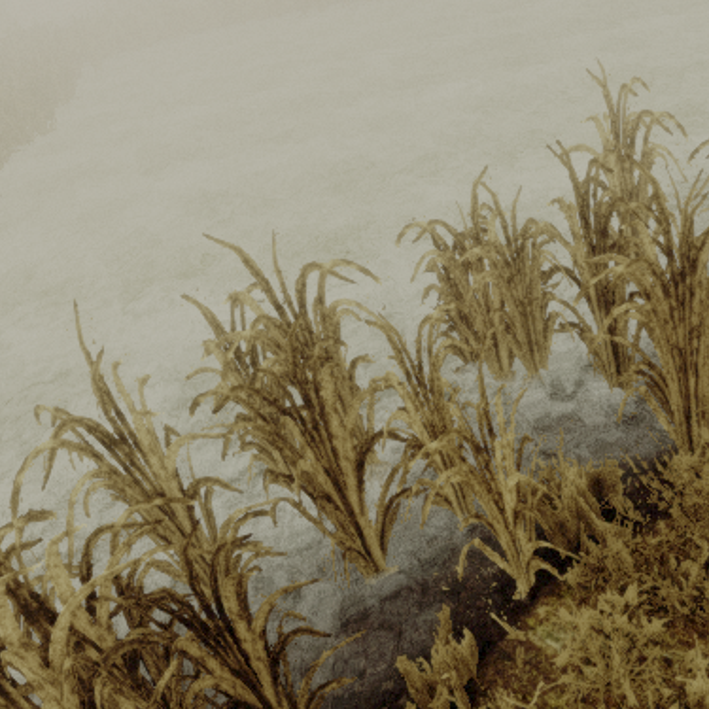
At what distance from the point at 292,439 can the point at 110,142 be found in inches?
566

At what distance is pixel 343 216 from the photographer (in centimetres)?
879

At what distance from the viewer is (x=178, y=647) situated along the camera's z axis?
8.25 feet

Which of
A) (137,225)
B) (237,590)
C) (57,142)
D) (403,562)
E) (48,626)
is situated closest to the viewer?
(48,626)

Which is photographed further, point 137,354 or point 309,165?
point 309,165

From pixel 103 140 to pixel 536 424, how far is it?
1555cm

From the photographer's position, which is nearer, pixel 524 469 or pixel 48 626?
pixel 48 626

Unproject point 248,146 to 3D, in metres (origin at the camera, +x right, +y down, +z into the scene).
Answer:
(-2.21, -4.49, 12.90)

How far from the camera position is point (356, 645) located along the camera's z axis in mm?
3573

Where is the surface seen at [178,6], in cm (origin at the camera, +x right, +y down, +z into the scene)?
(-808, -1618, 2750)

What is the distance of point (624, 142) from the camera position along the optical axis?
177 inches

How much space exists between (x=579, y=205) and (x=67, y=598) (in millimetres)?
3075

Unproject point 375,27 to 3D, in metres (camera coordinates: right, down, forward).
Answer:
(0.69, -11.42, 19.76)

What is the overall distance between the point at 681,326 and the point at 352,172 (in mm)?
7938

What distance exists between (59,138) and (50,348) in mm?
12105

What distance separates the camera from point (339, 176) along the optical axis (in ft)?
33.3

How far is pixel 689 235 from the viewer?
3.30 metres

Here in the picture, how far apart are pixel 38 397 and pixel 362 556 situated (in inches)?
192

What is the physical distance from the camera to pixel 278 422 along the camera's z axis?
13.9 ft

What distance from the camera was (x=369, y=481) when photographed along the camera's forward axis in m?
4.45

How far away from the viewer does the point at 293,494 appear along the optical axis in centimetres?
471

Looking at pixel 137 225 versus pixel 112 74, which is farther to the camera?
pixel 112 74

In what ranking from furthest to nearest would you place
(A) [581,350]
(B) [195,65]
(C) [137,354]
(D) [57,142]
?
(B) [195,65], (D) [57,142], (C) [137,354], (A) [581,350]
